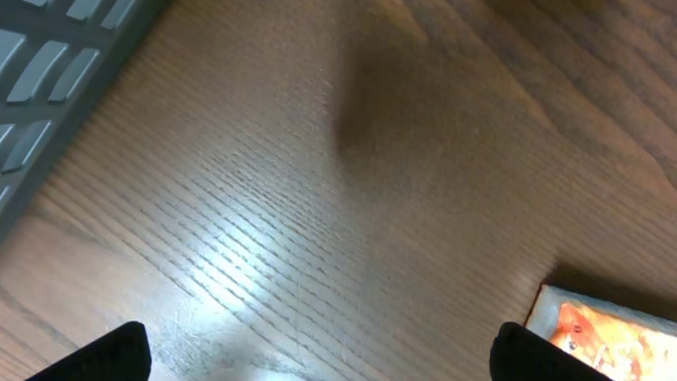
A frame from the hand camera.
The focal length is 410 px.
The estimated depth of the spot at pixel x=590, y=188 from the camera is 21.5 cm.
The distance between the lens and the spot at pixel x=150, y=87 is 20.8 cm.
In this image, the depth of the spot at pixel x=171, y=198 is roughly 21.7 cm.
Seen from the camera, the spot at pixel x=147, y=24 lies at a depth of 19.9 cm.
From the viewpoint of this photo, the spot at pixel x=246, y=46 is 20.5 cm away.
